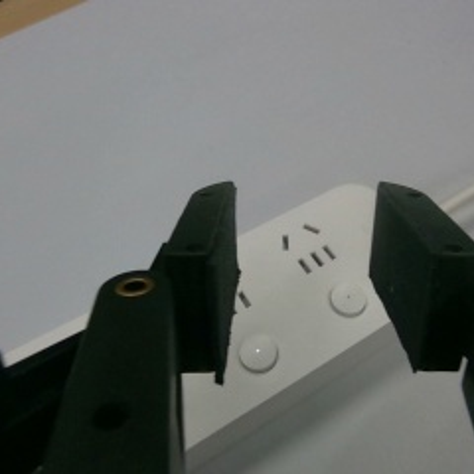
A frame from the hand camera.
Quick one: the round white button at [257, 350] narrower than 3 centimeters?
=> yes
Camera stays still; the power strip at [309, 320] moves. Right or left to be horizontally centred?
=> left
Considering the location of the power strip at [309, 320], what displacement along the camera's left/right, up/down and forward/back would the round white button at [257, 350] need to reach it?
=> right 2.0 centimeters, then up 1.0 centimeters, then forward 0.7 centimeters
